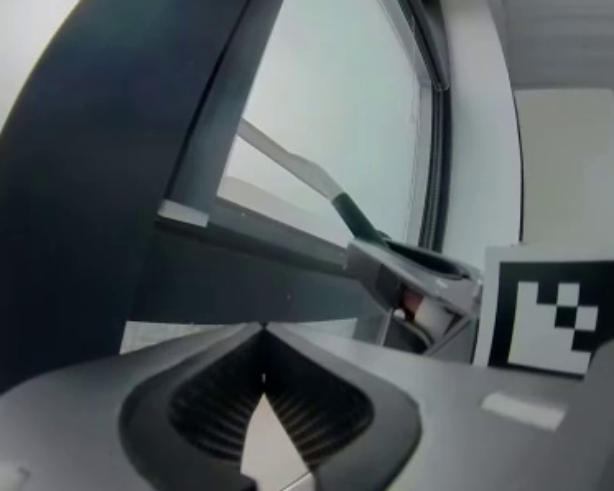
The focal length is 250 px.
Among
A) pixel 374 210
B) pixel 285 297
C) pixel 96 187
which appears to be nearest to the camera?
pixel 96 187

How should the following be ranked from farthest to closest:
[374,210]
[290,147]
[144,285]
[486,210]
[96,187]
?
[486,210] → [374,210] → [290,147] → [144,285] → [96,187]

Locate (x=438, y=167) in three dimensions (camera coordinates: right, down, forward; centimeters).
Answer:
(44.9, -24.8, 78.2)

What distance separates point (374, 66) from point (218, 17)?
0.552 metres

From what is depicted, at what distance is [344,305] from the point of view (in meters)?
0.376

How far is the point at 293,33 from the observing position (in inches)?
11.31

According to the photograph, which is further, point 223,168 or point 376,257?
point 376,257

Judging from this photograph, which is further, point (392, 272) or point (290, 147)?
point (290, 147)

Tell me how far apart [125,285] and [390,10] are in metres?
0.891

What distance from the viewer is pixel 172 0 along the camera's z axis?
76 millimetres

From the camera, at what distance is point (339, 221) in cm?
44.9

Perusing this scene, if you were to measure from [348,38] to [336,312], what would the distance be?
51.4 centimetres

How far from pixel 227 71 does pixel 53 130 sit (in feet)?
0.396

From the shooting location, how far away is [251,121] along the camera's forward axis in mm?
259

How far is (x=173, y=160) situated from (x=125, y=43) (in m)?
0.059

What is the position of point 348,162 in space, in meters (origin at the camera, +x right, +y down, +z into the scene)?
(0.080, -0.153, 0.449)

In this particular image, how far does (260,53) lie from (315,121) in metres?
0.207

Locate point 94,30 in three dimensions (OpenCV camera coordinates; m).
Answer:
(-0.085, -0.087, 0.055)

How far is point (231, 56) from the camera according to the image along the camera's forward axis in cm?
13.8

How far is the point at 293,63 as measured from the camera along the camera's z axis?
299mm

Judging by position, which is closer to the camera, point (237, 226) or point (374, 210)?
point (237, 226)

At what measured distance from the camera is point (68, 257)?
0.072 metres

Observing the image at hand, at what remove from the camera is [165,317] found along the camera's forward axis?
155 millimetres
